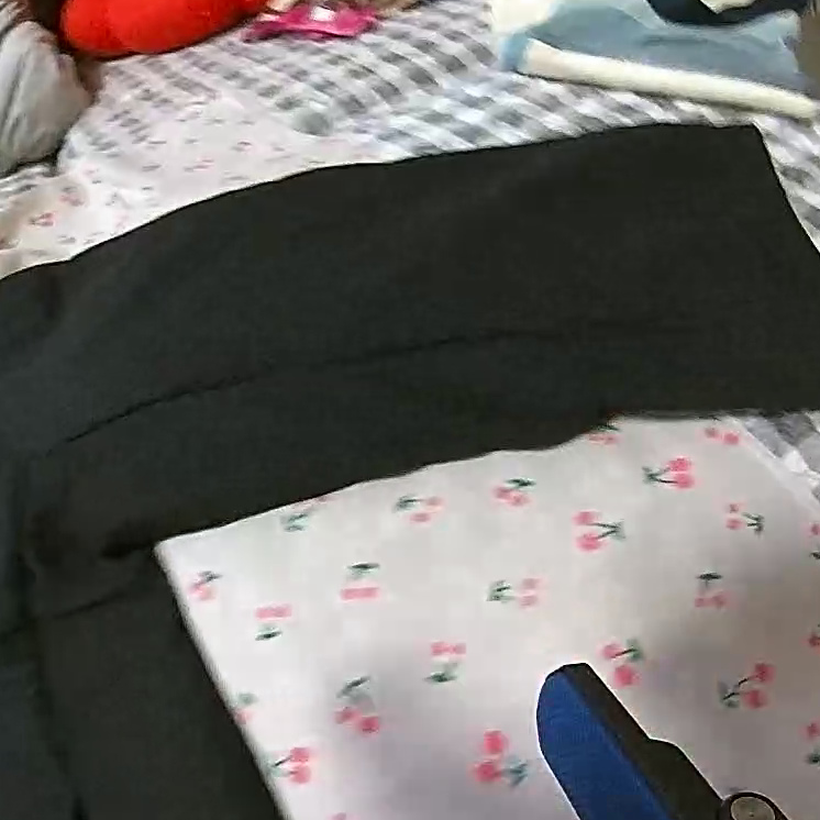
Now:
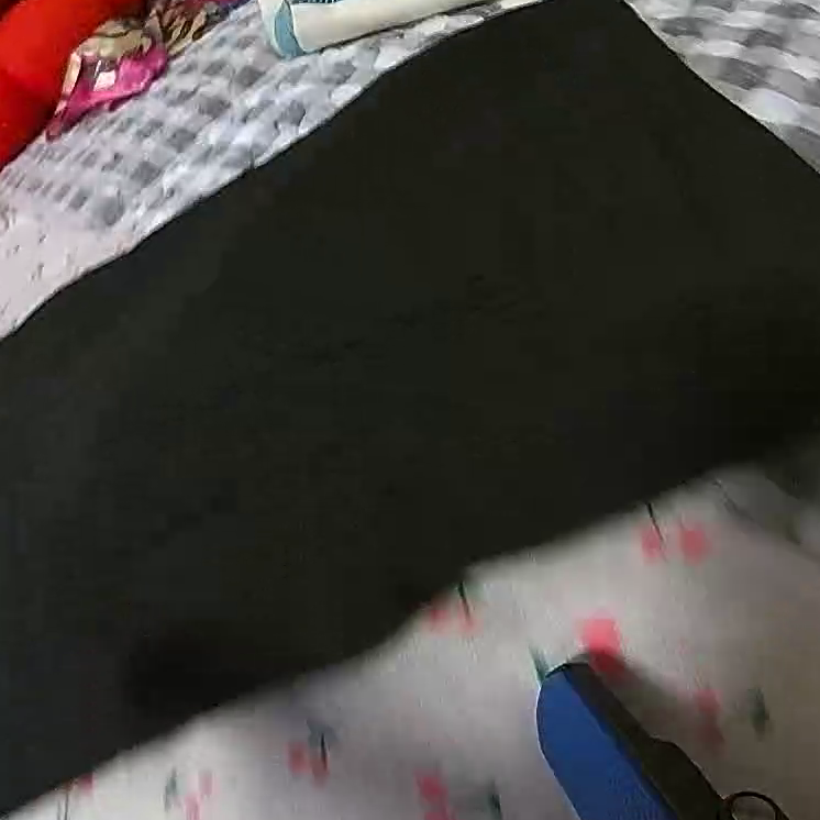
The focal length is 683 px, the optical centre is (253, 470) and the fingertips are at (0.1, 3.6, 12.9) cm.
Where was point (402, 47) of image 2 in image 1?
[599, 104]
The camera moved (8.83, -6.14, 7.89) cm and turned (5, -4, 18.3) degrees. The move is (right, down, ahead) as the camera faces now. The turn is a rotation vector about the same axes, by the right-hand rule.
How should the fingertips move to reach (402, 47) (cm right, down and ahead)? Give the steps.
Same point in image 1: (599, 104)
Lens distortion: too large to triangulate
Depth ≈ 25.2 cm
Right of the camera ≈ 6.5 cm
Down from the camera ≈ -18.5 cm
Offset = (right, down, depth) − fingertips = (6.5, -18.5, 25.2) − (0.1, 3.6, 12.9) = (6.4, -22.1, 12.3) cm
Between the fingers? no
